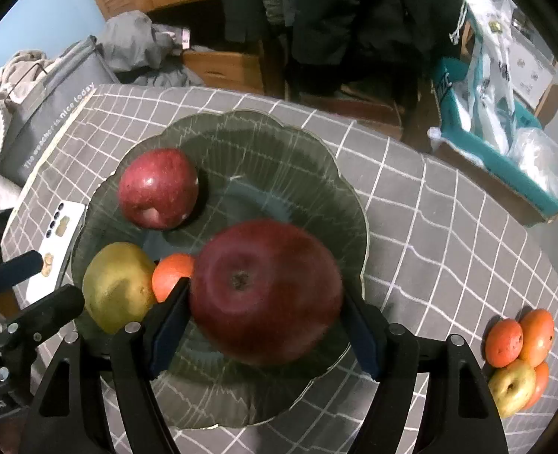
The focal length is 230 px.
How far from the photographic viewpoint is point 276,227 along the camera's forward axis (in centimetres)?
9.8

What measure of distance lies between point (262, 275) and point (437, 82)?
1.561 feet

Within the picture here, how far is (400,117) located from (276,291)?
0.59 metres

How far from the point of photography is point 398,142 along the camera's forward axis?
0.615 ft

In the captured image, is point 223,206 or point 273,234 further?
point 223,206

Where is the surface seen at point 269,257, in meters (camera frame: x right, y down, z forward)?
(-0.003, 0.011, 0.085)

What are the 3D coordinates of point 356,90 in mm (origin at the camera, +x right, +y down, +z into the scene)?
(242, -410, 578)

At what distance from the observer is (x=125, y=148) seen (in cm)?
24.3

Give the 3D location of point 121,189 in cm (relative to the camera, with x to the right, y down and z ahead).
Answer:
(-12.5, -3.0, 15.0)

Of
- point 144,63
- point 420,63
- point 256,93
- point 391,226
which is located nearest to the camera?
point 391,226

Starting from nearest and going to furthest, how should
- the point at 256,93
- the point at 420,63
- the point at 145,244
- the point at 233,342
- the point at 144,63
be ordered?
the point at 233,342, the point at 145,244, the point at 420,63, the point at 144,63, the point at 256,93

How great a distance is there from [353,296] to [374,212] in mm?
99

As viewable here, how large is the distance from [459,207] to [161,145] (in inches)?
11.20

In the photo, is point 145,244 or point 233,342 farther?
point 145,244

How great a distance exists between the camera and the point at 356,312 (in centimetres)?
8.6

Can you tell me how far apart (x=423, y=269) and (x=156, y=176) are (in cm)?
21.0

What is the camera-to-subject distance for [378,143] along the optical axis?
188mm

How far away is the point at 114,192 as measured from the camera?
0.18 metres

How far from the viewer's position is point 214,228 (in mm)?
193

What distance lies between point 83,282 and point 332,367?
0.18 m

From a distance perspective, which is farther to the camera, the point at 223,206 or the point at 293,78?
the point at 293,78

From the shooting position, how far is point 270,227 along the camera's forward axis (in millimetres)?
97

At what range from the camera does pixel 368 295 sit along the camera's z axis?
14.5 cm
